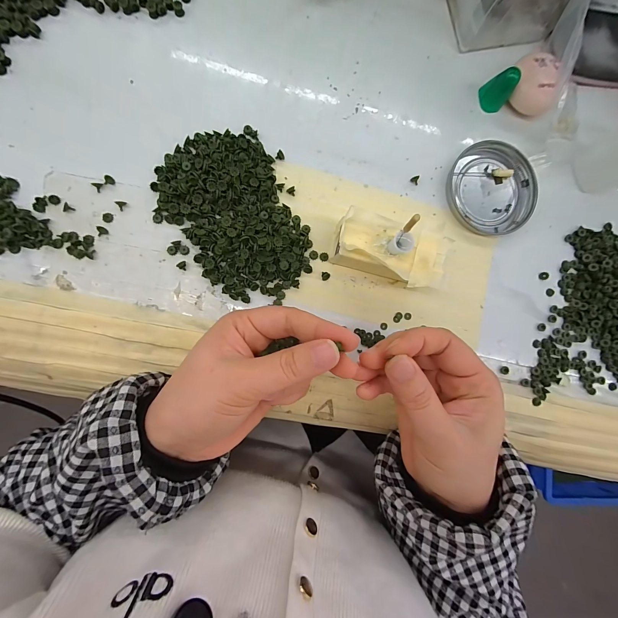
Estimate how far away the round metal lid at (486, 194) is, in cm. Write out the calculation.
Edges: (491, 140), (491, 236)
Actual span ≈ 8.4 cm
Apparent span = 236 - 140 = 96 px
Focal length ≈ 290 px
Depth = focal length × actual span / apparent span = 290 × 8.4 / 96 = 25.4 cm
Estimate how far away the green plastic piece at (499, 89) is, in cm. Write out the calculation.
Edges: (519, 69), (480, 108)
Actual span ≈ 4.7 cm
Apparent span = √((519 - 480)² + (108 - 69)²) = 55 px
Depth = focal length × actual span / apparent span = 290 × 4.7 / 55 = 24.8 cm
